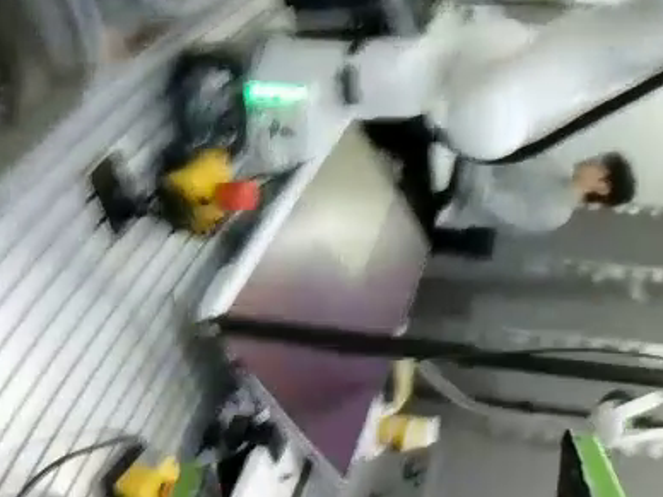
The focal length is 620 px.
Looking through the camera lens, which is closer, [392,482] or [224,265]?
[224,265]

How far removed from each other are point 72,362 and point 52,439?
8.1cm

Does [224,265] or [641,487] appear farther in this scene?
[641,487]

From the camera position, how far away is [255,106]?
857 mm

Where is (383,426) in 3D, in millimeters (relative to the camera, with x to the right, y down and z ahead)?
(96, 329, 1115)

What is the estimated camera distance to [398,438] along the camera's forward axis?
108.2 centimetres

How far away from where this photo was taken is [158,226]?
28.45 inches

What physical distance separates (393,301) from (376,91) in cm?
43.8

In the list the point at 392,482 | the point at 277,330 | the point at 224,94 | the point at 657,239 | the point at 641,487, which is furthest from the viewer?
the point at 657,239

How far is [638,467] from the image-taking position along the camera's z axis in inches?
101.06

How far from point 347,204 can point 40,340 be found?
2.077 feet

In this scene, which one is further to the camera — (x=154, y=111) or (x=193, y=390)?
(x=193, y=390)

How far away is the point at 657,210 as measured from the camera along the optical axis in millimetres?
3634

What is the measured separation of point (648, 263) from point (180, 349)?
338.3cm

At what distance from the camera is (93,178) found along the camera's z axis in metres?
0.60

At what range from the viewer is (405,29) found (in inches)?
74.50

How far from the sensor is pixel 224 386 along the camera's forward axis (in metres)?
0.88

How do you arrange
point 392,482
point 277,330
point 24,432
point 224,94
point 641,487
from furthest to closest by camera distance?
point 641,487
point 392,482
point 224,94
point 277,330
point 24,432

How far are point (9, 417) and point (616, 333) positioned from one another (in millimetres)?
3235

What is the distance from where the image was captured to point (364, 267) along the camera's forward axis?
107.5cm

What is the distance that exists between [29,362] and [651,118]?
3566 mm

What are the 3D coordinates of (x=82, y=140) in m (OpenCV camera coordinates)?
(-0.250, -0.111, 0.585)

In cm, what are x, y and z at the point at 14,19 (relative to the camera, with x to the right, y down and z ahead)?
(-16.8, -12.4, 28.5)
